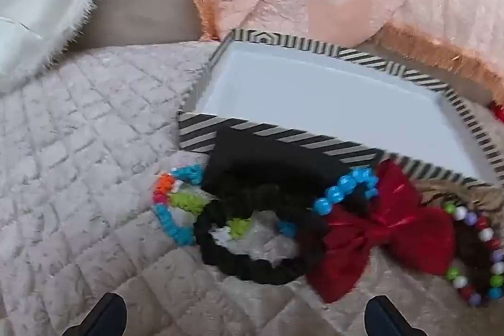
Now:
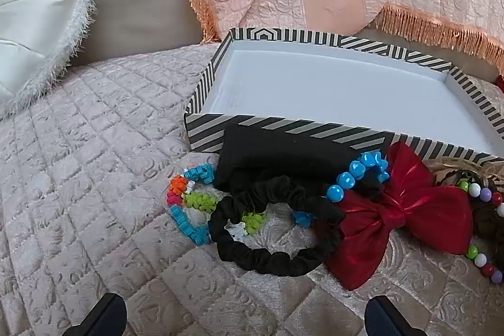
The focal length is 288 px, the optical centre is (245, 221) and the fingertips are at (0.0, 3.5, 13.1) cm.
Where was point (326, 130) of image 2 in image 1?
[317, 142]
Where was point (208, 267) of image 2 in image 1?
[190, 269]
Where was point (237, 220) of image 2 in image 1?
[222, 224]
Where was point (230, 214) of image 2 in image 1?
[216, 217]
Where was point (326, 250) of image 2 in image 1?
[309, 261]
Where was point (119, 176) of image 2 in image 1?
[106, 169]
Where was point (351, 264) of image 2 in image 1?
[332, 276]
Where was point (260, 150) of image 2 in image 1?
[250, 155]
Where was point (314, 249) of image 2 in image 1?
[296, 260]
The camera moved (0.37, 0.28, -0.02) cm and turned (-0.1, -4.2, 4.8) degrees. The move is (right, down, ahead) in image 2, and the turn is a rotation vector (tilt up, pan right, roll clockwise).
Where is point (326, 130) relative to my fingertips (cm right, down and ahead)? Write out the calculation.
In image 1: (317, 142)
Lens distortion: small
Without the rotation = (317, 142) rotated by (0.1, 4.2, -4.8) degrees = (333, 133)
Disparity in x = 333 - 326 = 7 px, too small to triangulate
Estimated depth: about 18.2 cm
Right of the camera: about 5.5 cm
Down from the camera: about -6.1 cm
Offset = (right, down, depth) - fingertips = (5.5, -6.1, 18.2) - (0.0, 3.5, 13.1) = (5.5, -9.6, 5.1) cm
Between the fingers? no
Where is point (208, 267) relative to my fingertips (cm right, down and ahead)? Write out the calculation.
In image 1: (190, 269)
Lens distortion: small
Without the rotation = (190, 269) rotated by (0.1, 4.2, -4.8) degrees = (216, 271)
Disparity in x = 216 - 208 = 8 px, too small to triangulate
Estimated depth: about 16.0 cm
Right of the camera = (x - centre x) * depth / focal length = (208 - 245) * 16.0 / 288 = -2.1 cm
Down from the camera = (y - centre y) * depth / focal length = (267 - 221) * 16.0 / 288 = 2.6 cm
Offset = (right, down, depth) - fingertips = (-2.1, 2.6, 16.0) - (0.0, 3.5, 13.1) = (-2.1, -0.9, 2.9) cm
Between the fingers? no
